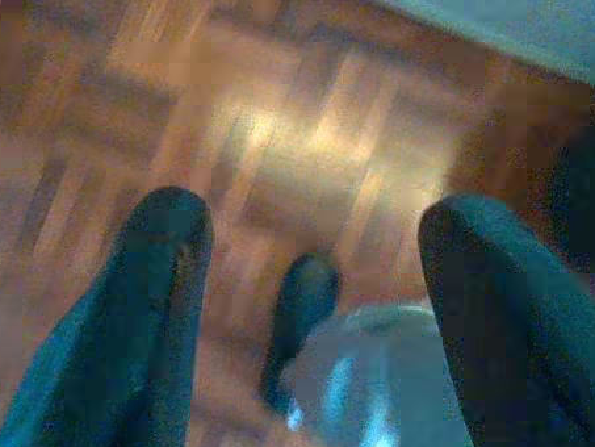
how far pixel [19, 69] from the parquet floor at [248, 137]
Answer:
29.2 cm
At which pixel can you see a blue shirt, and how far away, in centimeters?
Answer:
There isn't a blue shirt in this view.
